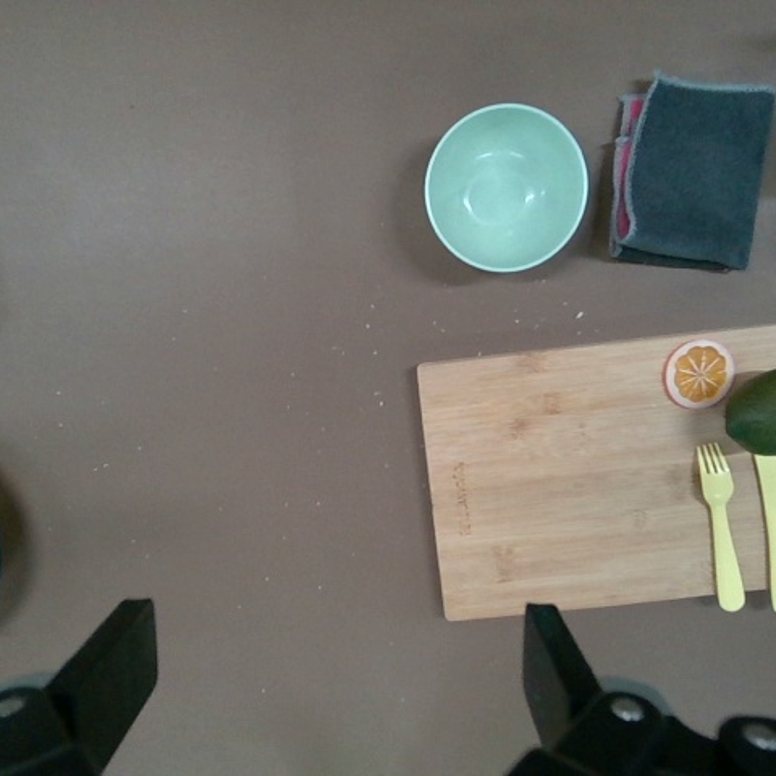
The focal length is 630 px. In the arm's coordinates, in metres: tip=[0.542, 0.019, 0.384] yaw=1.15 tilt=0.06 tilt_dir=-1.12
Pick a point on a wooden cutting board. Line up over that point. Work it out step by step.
Wooden cutting board: pixel (561, 451)
Going straight down, the gripper lands at: (388, 386)
Offset right in the picture ≈ 0.148 m
Offset up in the picture ≈ -0.055 m
Picture right, in the arm's axes = (cos(yaw), sin(yaw)) = (cos(1.15), sin(1.15)) = (0.408, 0.913)
Picture up, in the arm's axes = (-sin(yaw), cos(yaw)) = (-0.913, 0.408)
Move = offset right × picture right + offset up × picture up = 0.148 × (0.408, 0.913) + (-0.055) × (-0.913, 0.408) = (0.111, 0.113) m
Goal = tip + move = (0.542, 0.019) + (0.111, 0.113) = (0.653, 0.132) m
Length of the move = √(0.111² + 0.113²) = 0.158 m
Lined up before moving (within 0.02 m)? 0.158 ≥ 0.02, so no
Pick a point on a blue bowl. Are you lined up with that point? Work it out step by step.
Blue bowl: pixel (506, 173)
Going straight down, the gripper lands at: (388, 386)
Offset right in the picture ≈ 0.095 m
Offset up in the picture ≈ 0.174 m
Picture right, in the arm's axes = (cos(yaw), sin(yaw)) = (cos(1.15), sin(1.15)) = (0.408, 0.913)
Picture up, in the arm's axes = (-sin(yaw), cos(yaw)) = (-0.913, 0.408)
Move = offset right × picture right + offset up × picture up = 0.095 × (0.408, 0.913) + 0.174 × (-0.913, 0.408) = (-0.120, 0.158) m
Goal = tip + move = (0.542, 0.019) + (-0.120, 0.158) = (0.422, 0.177) m
Length of the move = √((-0.120)² + 0.158²) = 0.198 m
Lined up (within 0.02 m)? 0.198 ≥ 0.02, so no
